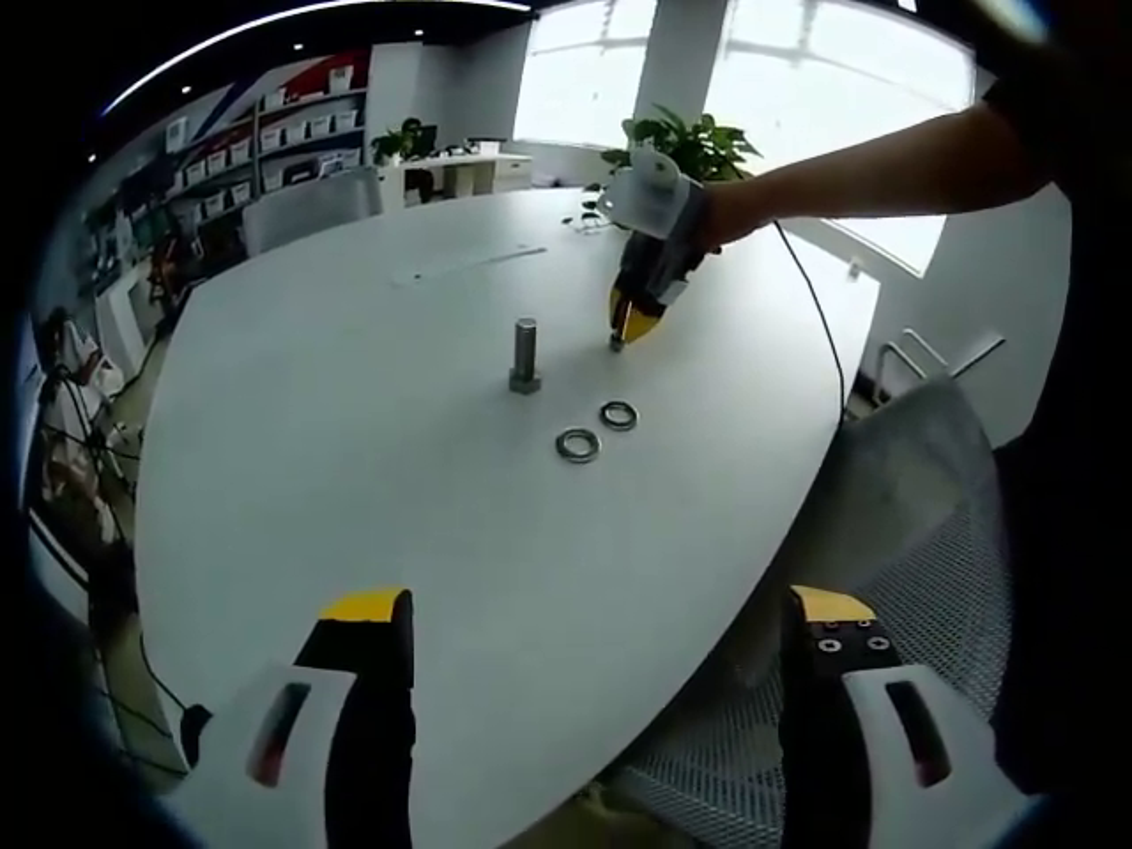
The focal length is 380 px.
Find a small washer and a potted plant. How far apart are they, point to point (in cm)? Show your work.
Small washer: at (572, 434), depth: about 30.8 cm
Potted plant: at (710, 151), depth: about 68.1 cm
Offset across the image: about 74.8 cm
Depth offset = 68.1 - 30.8 = 37.3 cm
Distance = sqrt(offset across the image^2 + depth offset^2) = sqrt(74.8^2 + 37.3^2) = 83.6 cm
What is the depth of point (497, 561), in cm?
22.1
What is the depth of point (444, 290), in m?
0.475
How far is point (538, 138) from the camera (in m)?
2.901
